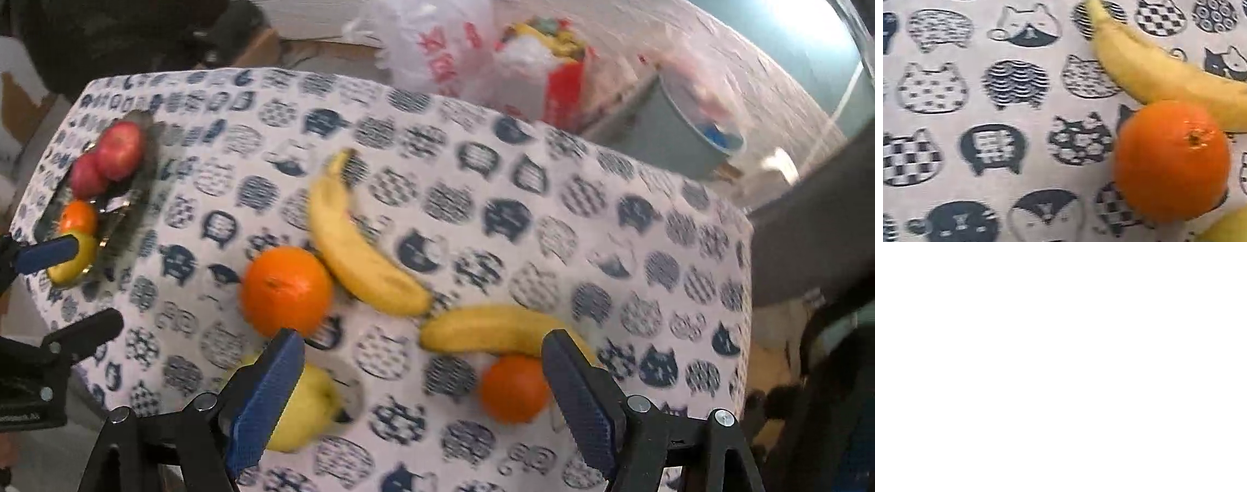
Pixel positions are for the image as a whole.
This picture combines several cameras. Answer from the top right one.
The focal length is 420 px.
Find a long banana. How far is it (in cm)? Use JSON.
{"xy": [1168, 76], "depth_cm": 24.5}
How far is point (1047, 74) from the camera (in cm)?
26.9
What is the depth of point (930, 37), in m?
0.261
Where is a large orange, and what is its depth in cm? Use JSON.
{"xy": [1172, 161], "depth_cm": 19.9}
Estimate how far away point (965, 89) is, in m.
0.254
